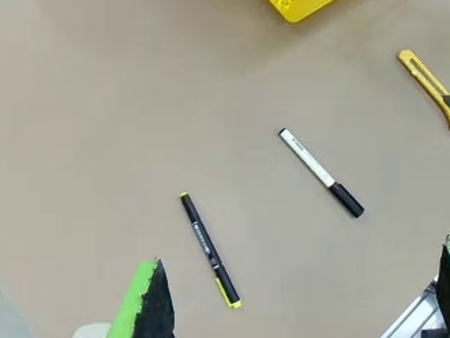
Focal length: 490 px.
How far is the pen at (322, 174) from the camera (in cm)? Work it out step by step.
Physical size ≈ 13.7 cm
Opposite edges: (280, 131), (361, 214)
Size in the image = √((361 − 280)² + (214 − 131)²) = 116 px
Distance = focal length × physical size / size in the image = 490 × 13.7 / 116 = 57.9 cm
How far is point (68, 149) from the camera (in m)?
0.51
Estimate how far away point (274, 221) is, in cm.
54.2
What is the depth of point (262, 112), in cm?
58.8
